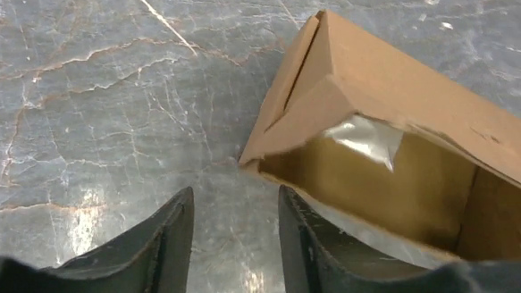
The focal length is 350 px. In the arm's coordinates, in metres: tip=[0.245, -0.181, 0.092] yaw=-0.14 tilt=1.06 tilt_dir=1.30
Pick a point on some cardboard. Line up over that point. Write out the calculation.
Cardboard: pixel (448, 201)
Going straight down, the gripper lands at: (208, 204)
Error right in the picture ≈ 0.176 m
Error up in the picture ≈ 0.002 m
Picture right, in the arm's axes = (cos(yaw), sin(yaw)) = (cos(-0.14), sin(-0.14)) = (0.990, -0.140)
Picture up, in the arm's axes = (-sin(yaw), cos(yaw)) = (0.140, 0.990)
Move = error right * picture right + error up * picture up = 0.176 * (0.990, -0.140) + 0.002 * (0.140, 0.990) = (0.175, -0.023) m
Goal = tip + move = (0.245, -0.181) + (0.175, -0.023) = (0.420, -0.204) m
Length of the move = sqrt(0.175^2 + (-0.023)^2) = 0.177 m
Lined up already (within 0.02 m)? 0.177 >= 0.02, so no
